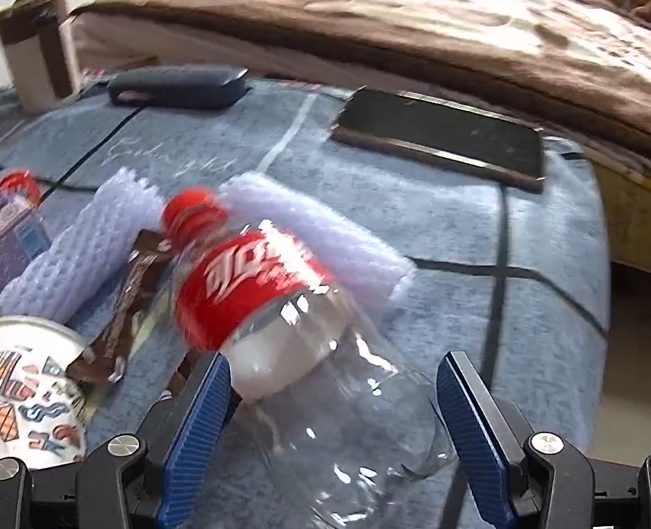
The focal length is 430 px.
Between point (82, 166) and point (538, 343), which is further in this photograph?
point (82, 166)

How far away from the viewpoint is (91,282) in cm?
19.1

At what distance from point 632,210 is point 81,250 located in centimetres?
68.3

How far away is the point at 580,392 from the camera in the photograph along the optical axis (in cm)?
16.2

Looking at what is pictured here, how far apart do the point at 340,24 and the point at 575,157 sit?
1.569 ft

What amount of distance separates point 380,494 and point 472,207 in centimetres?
16.6

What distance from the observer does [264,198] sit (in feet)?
0.670

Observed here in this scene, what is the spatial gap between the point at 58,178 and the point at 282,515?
28.6 centimetres

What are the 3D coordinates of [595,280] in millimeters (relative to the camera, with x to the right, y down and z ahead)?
(154, 10, 210)

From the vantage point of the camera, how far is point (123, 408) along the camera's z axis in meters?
0.162

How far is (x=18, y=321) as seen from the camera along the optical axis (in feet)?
0.517

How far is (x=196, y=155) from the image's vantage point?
28.8 centimetres

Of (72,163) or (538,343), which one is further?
(72,163)

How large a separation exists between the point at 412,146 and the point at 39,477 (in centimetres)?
27.7

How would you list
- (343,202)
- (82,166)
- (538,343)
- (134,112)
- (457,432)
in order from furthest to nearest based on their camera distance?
(134,112), (82,166), (343,202), (538,343), (457,432)

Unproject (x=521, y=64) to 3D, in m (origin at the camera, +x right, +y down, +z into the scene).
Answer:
(0.300, -0.304, 0.556)

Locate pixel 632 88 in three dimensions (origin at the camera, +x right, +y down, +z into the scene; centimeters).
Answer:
(56.4, -32.0, 58.9)

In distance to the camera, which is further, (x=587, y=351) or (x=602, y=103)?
(x=602, y=103)

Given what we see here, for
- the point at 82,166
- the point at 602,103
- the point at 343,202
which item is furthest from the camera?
the point at 602,103

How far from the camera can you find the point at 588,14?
106.3 centimetres

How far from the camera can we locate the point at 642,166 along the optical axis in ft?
1.633

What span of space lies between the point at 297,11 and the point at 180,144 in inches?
20.34

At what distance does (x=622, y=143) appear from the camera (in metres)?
0.500
